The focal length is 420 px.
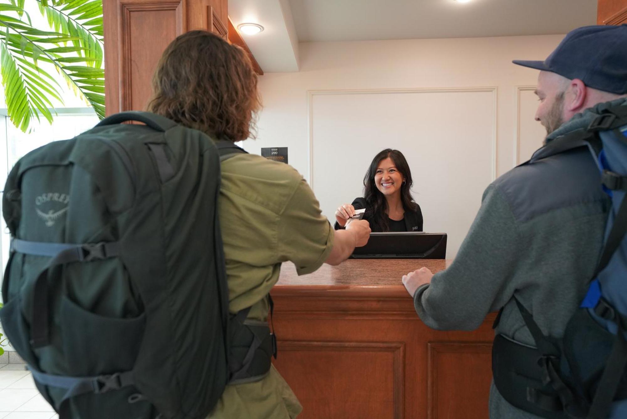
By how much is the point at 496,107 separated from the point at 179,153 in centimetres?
434

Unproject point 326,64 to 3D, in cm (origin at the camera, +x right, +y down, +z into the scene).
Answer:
(14, -156, 454)

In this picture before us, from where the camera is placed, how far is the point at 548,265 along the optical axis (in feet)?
2.73

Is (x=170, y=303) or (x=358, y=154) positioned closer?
(x=170, y=303)

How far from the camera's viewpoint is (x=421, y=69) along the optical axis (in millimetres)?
4480

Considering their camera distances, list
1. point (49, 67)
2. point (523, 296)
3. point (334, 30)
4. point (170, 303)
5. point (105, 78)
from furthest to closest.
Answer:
point (334, 30), point (49, 67), point (105, 78), point (523, 296), point (170, 303)

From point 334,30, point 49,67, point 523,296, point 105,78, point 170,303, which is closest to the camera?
point 170,303

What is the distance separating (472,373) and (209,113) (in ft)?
3.73

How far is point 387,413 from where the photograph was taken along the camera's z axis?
1.39 metres

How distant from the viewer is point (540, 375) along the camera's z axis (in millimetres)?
860

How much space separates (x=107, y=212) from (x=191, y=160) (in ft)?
0.55

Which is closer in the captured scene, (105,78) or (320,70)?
(105,78)

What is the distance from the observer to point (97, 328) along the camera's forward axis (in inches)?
27.3

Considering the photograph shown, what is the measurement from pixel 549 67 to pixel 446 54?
3818 millimetres

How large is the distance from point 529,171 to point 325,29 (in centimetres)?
375

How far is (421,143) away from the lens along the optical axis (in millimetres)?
4500

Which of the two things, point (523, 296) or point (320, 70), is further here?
point (320, 70)

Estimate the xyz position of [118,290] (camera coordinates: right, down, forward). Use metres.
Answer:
(-0.32, 0.13, 0.70)

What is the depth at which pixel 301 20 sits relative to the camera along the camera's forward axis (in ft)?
13.0

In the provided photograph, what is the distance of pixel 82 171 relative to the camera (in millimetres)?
695

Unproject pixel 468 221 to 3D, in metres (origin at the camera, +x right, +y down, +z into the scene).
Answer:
(1.65, 0.13, 4.51)

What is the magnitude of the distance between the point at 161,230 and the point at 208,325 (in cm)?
21

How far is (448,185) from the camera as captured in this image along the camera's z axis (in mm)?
4504
